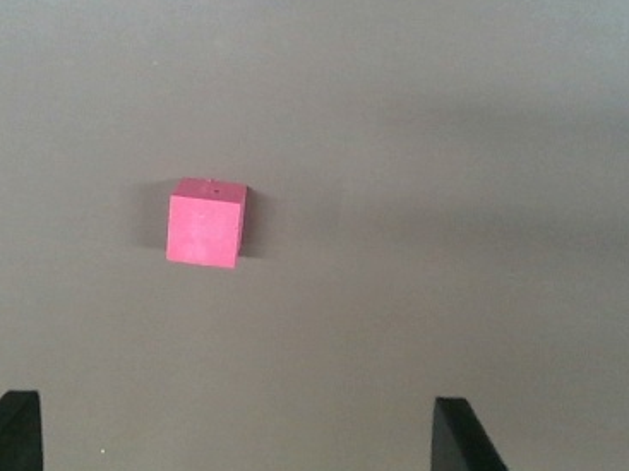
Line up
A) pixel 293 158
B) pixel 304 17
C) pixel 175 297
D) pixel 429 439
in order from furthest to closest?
pixel 429 439
pixel 175 297
pixel 293 158
pixel 304 17

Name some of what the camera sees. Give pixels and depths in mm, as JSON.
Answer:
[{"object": "red-pink cube", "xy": [204, 223], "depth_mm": 561}]

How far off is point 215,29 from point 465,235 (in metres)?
0.296

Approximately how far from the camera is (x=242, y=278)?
0.639m

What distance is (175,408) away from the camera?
68.4cm

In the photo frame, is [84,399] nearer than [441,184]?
No

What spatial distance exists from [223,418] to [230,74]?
1.140 feet

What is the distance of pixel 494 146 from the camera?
604 millimetres

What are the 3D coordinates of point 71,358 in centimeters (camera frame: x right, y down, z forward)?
(-24.4, 12.3, 66.3)

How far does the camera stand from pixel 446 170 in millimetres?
610

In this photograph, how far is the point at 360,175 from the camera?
0.609 metres

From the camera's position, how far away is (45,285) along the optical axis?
637mm

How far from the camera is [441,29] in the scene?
22.42 inches

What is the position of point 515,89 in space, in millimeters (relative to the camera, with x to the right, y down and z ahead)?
(177, -129, 588)

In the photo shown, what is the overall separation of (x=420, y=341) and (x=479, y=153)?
0.193 metres

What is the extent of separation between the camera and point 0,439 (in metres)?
0.131

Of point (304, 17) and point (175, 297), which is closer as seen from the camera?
point (304, 17)

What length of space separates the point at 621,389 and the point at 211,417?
1.348 ft
